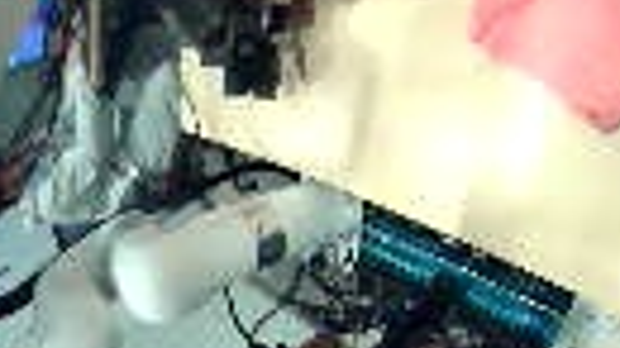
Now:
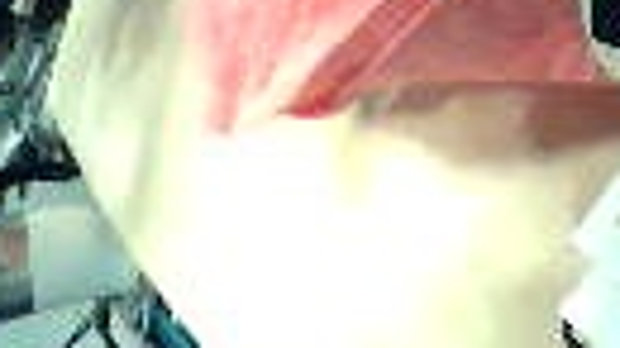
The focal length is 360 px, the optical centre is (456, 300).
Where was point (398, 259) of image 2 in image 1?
[557, 145]
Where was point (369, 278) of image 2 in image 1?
[545, 157]
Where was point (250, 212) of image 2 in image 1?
[469, 143]
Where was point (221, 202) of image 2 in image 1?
[447, 143]
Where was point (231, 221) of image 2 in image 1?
[456, 151]
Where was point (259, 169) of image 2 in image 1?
[471, 121]
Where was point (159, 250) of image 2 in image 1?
[394, 185]
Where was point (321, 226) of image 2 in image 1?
[515, 140]
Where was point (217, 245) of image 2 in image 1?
[447, 167]
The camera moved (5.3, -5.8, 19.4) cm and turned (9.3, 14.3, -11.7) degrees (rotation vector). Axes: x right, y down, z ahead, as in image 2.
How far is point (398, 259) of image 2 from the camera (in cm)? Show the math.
Match in image 1: (557, 145)
Lens distortion: too large to triangulate
Estimated depth ≈ 13.5 cm
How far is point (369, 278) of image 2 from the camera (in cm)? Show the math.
Match in image 1: (545, 157)
Lens distortion: too large to triangulate
Estimated depth ≈ 14.2 cm
